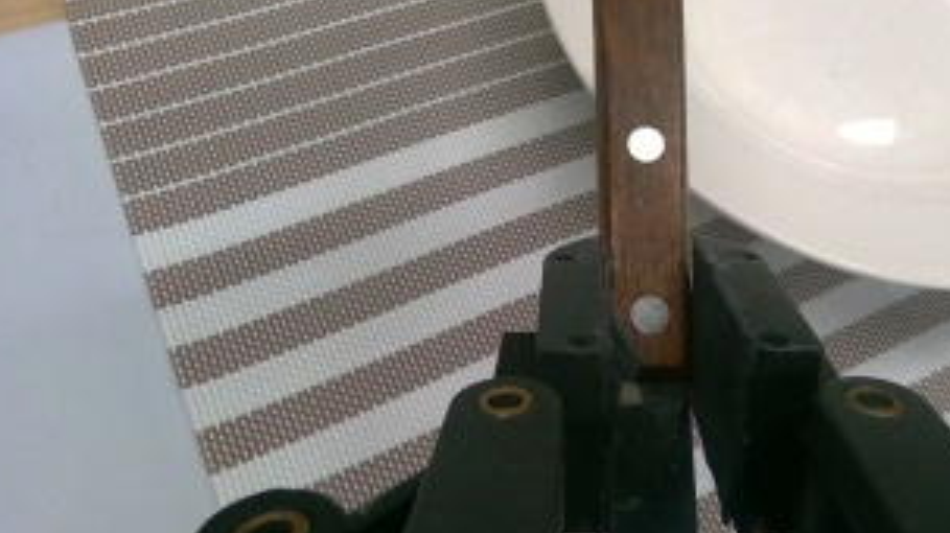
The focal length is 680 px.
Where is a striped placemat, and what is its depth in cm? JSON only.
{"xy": [343, 101], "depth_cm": 20.4}
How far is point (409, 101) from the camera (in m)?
0.207
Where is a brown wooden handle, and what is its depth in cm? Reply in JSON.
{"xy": [641, 67], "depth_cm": 10.5}
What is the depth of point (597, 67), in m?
0.107
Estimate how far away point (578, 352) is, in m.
0.074
